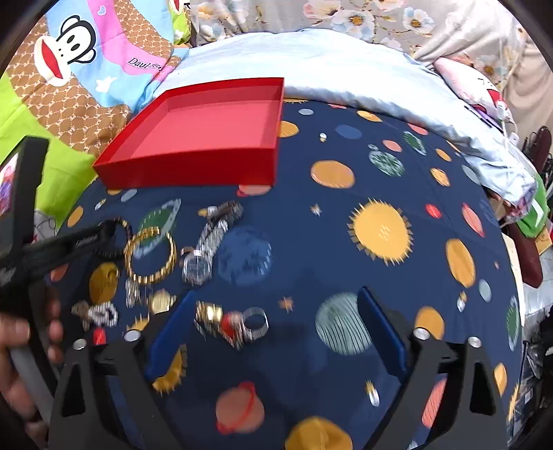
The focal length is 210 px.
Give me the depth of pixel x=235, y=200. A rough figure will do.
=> Pixel x=235, y=200 sits about 21 centimeters away.
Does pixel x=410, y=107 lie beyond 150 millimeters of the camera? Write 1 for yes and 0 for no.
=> 1
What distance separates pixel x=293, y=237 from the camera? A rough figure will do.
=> Pixel x=293, y=237 sits about 19 centimeters away.
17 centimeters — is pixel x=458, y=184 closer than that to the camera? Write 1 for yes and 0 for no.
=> 0
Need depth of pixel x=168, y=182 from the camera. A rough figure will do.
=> 22 centimeters, roughly.
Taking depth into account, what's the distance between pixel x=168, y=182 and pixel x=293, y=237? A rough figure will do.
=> I get 16 centimeters.
